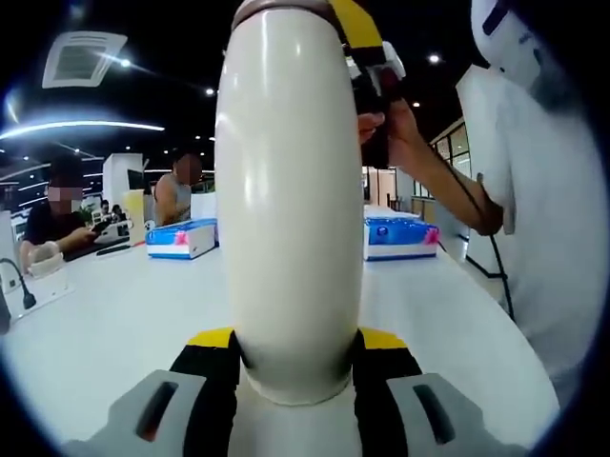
For this image, determine the depth of the surface at <280, 382>. [centimeters]
Answer: I'd estimate 7.4 centimetres.
For this image, determine the depth of the surface at <354, 164>. [centimeters]
Answer: I'd estimate 6.7 centimetres.
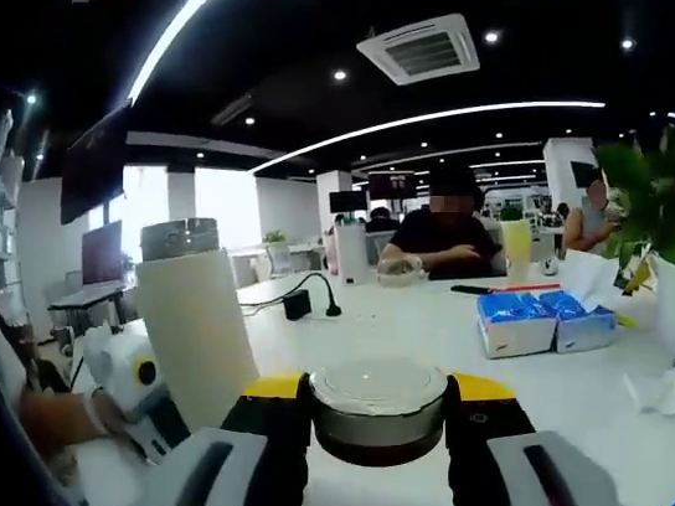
For this image, determine the depth of the surface at <194, 73>. [centimeters]
Answer: I'd estimate 222.3 centimetres.
For this image, determine the depth of the surface at <268, 190>. [centimeters]
Answer: I'd estimate 593.2 centimetres.
